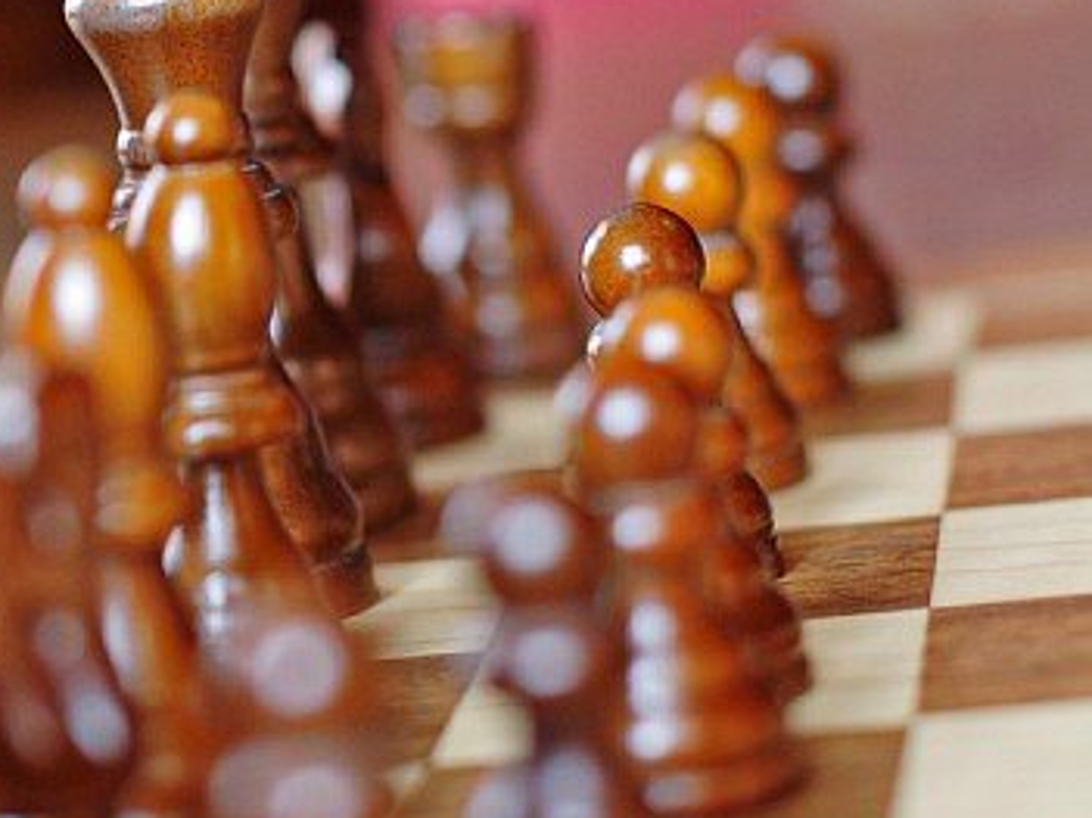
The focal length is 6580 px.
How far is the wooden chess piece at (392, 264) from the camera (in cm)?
63.8
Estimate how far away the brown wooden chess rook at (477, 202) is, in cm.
67.1
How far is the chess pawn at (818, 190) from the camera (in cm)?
65.7
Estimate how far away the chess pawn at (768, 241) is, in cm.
62.9
